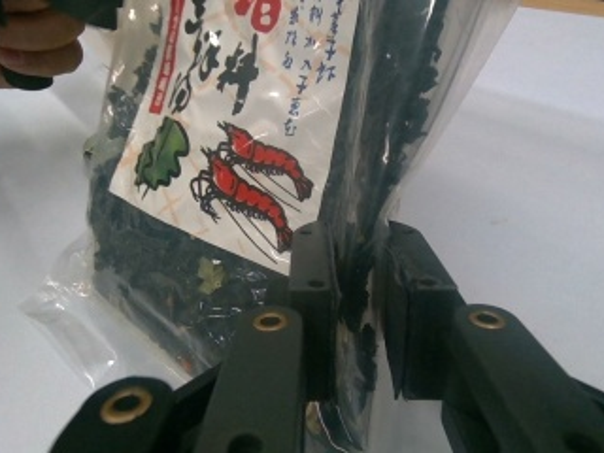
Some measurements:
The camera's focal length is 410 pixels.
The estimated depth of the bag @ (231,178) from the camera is 13.7 centimetres.
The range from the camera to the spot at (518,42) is 31.2 centimetres.
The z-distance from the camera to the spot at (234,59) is 14.2 centimetres.
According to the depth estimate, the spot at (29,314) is 20.1 centimetres from the camera.
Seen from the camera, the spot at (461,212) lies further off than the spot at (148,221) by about 3.5 centimetres.
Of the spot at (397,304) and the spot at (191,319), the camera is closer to the spot at (397,304).
